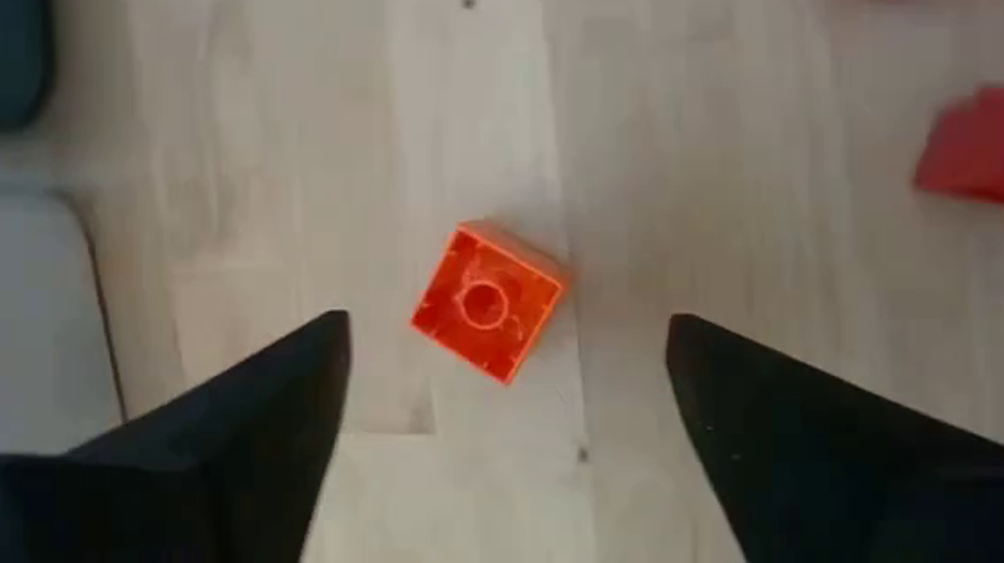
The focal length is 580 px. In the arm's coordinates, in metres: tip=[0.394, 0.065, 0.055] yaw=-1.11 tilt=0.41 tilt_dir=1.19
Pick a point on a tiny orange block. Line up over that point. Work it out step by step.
Tiny orange block: at (488, 301)
Going straight down, the gripper lands at: (545, 312)
Error right in the picture ≈ -0.014 m
Error up in the picture ≈ 0.003 m
Picture right, in the arm's axes = (cos(yaw), sin(yaw)) = (cos(-1.11), sin(-1.11)) = (0.445, -0.896)
Picture up, in the arm's axes = (-sin(yaw), cos(yaw)) = (0.896, 0.445)
Move = error right × picture right + error up × picture up = -0.014 × (0.445, -0.896) + 0.003 × (0.896, 0.445) = (-0.004, 0.014) m
Goal = tip + move = (0.394, 0.065) + (-0.004, 0.014) = (0.390, 0.079) m
Distance to move = √((-0.004)² + 0.014²) = 0.015 m
Lined up to begin with (within 0.02 m)? 0.015 < 0.02, so yes
